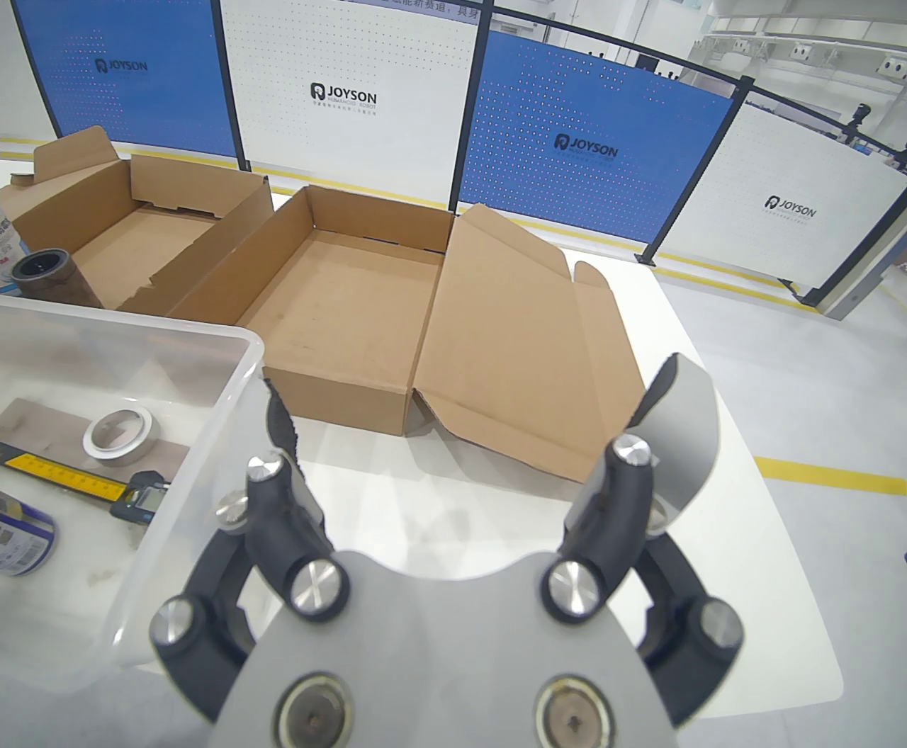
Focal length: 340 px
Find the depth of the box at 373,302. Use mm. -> about 416 millimetres
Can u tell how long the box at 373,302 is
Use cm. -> about 48.3 centimetres
